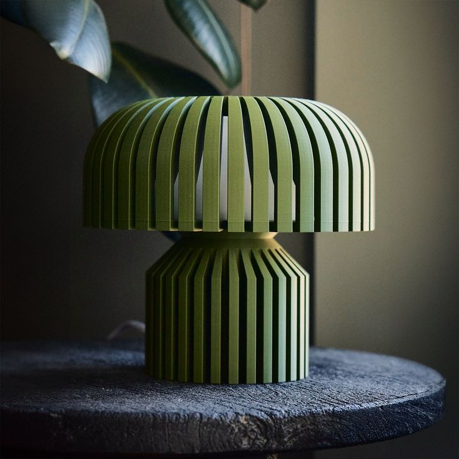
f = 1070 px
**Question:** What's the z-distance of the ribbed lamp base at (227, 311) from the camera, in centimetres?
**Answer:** 89.9 cm

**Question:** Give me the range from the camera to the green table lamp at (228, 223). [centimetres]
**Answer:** 83.6 cm

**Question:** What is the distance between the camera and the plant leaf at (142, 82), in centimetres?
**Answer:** 115.4 cm

